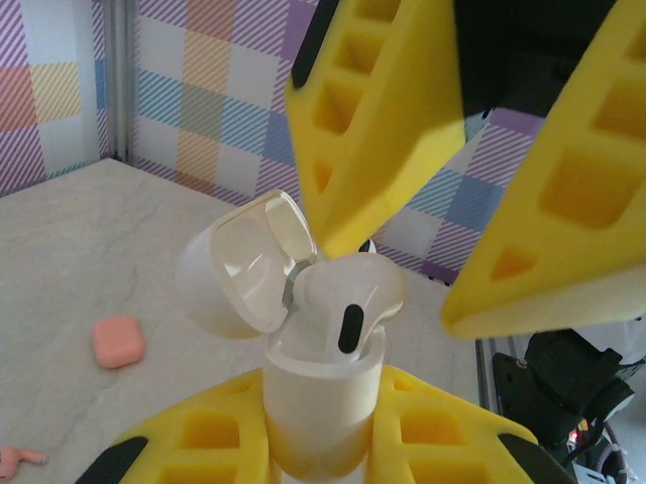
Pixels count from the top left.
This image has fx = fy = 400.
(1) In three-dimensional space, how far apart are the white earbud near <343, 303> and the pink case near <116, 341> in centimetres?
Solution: 39.4
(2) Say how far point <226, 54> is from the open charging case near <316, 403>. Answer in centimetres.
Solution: 72.2
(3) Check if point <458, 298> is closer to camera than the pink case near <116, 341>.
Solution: Yes
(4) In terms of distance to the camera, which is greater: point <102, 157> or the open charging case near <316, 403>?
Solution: point <102, 157>
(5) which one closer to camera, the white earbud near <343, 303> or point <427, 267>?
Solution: white earbud near <343, 303>
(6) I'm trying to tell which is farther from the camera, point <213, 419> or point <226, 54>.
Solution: point <226, 54>
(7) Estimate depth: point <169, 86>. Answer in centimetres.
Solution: 72.9
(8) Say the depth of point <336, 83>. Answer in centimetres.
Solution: 8.1
